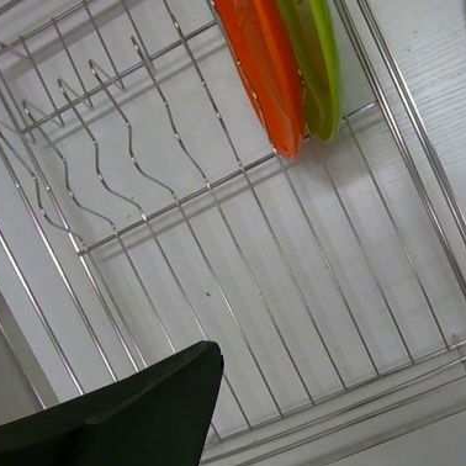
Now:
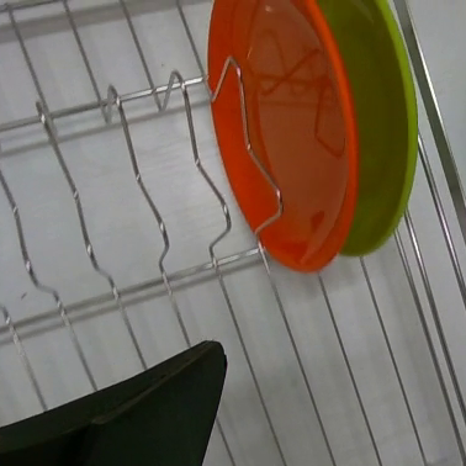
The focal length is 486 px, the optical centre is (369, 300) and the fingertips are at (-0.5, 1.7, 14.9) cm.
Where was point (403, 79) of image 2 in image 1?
out of view
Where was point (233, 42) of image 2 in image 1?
out of view
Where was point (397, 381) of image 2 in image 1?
[408, 263]
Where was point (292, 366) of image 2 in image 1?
[318, 255]
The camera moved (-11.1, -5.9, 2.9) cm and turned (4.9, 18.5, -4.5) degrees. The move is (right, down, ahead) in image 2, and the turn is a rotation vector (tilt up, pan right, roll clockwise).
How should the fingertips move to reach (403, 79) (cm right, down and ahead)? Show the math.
In image 1: out of view, so can't triangulate
Depth by eye ≈ 19.3 cm
Right of the camera = (x - centre x) · depth / focal length = (403 - 369) · 19.3 / 486 = 1.4 cm
Down from the camera = (y - centre y) · depth / focal length = (79 - 300) · 19.3 / 486 = -8.8 cm
From the fingertips = (right, down, depth) - fingertips = (1.4, -8.8, 19.3) - (-0.5, 1.7, 14.9) = (1.9, -10.5, 4.4) cm
Between the fingers? no
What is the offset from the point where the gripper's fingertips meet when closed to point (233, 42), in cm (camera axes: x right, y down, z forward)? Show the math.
In image 1: out of view, so can't triangulate
Depth by eye ≈ 25.2 cm
Right of the camera = (x - centre x) · depth / focal length = (233 - 369) · 25.2 / 486 = -7.1 cm
Down from the camera = (y - centre y) · depth / focal length = (42 - 300) · 25.2 / 486 = -13.4 cm
From the fingertips = (right, down, depth) - fingertips = (-7.1, -13.4, 25.2) - (-0.5, 1.7, 14.9) = (-6.6, -15.1, 10.3) cm
Between the fingers? no
